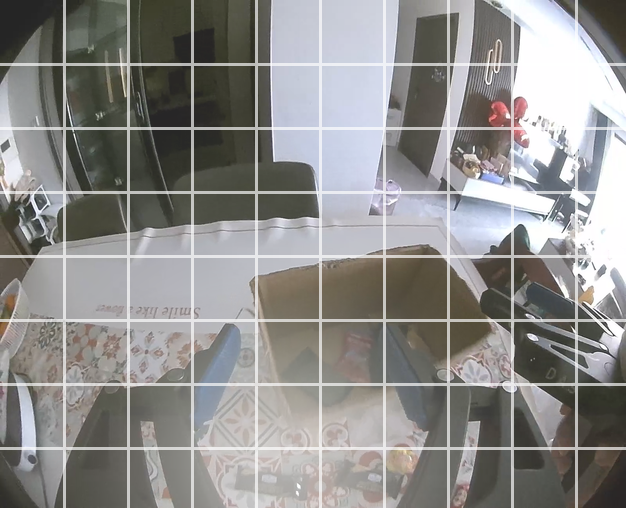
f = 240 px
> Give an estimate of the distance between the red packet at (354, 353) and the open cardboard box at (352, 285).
10.3 cm
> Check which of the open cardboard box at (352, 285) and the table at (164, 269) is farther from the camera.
the table
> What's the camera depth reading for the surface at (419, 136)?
250.1 cm
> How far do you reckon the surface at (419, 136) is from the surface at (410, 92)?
71.1 cm
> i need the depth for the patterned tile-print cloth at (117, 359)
29.8 cm
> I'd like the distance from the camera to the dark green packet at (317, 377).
29.8 cm
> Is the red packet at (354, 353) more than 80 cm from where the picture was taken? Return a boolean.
false
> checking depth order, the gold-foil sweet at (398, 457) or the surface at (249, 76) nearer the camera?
the gold-foil sweet at (398, 457)
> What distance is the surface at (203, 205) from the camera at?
54.1 cm
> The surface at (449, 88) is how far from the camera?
168.0 cm
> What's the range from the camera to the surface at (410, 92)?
239.3 cm
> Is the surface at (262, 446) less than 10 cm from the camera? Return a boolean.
false
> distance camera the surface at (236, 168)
53.4 cm
